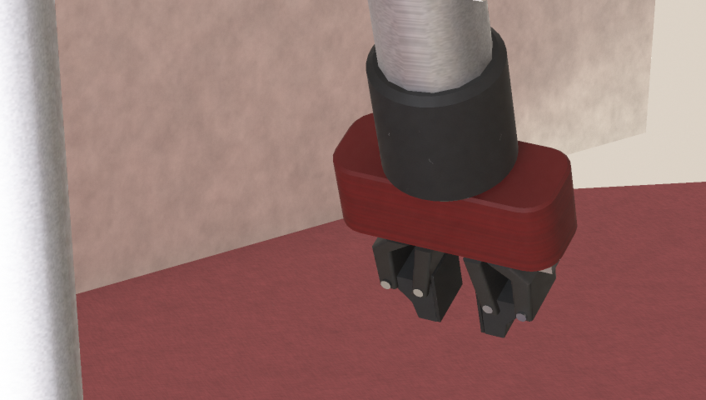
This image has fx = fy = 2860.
Quick one: depth of the spot at pixel 248,321? Give it in metres. Digits only.
Answer: 5.19
Quick one: depth of the spot at pixel 374,52? Give it in metres. Digits only.
Answer: 1.12
Quick one: depth of the spot at pixel 509,128? Give it in metres. Digits only.
Answer: 1.12
Quick one: depth of the spot at pixel 407,302? Give it in metres. Digits only.
Answer: 5.34
